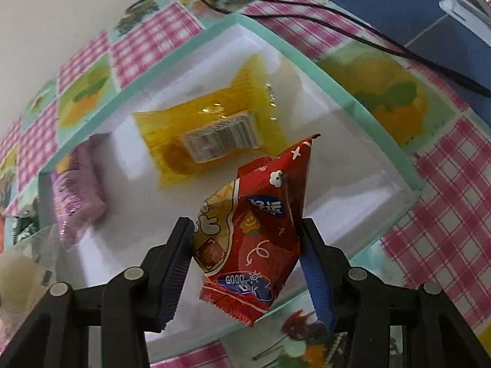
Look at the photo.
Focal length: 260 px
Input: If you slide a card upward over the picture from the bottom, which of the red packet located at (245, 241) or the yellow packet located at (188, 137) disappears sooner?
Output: The red packet.
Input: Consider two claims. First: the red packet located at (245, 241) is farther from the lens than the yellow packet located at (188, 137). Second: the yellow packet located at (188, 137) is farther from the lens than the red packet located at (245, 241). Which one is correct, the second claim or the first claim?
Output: The second claim.
